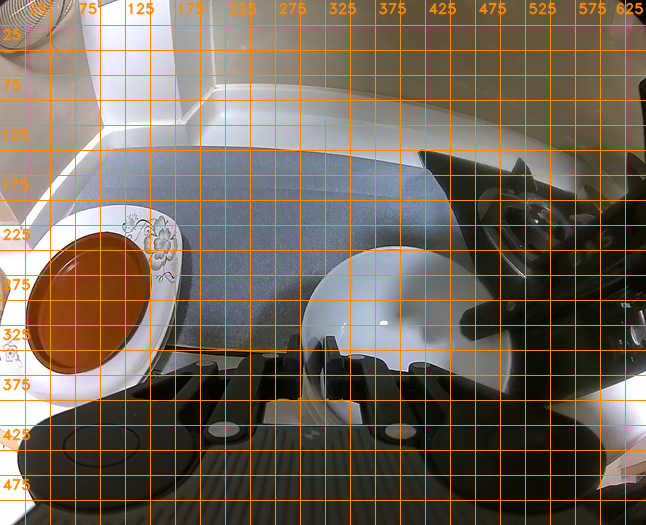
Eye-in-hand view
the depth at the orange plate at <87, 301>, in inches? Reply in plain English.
I'd estimate 8.5 inches.
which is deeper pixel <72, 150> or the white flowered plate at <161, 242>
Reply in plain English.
Looks like pixel <72, 150>.
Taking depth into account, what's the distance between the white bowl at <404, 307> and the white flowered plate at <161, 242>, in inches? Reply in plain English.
roughly 8.1 inches
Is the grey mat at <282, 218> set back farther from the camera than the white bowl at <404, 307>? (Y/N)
Y.
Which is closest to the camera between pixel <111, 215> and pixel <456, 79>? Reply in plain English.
Should be pixel <111, 215>.
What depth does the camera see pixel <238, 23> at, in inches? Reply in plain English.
Roughly 13.8 inches.
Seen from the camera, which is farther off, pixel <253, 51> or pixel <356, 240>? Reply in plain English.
Pixel <253, 51> sits farther back.
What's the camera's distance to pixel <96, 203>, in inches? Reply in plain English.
Roughly 11.9 inches from the viewpoint.
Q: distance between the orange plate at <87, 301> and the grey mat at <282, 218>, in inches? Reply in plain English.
roughly 8.6 inches
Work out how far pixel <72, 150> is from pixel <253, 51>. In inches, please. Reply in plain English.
It comes to 12.9 inches.
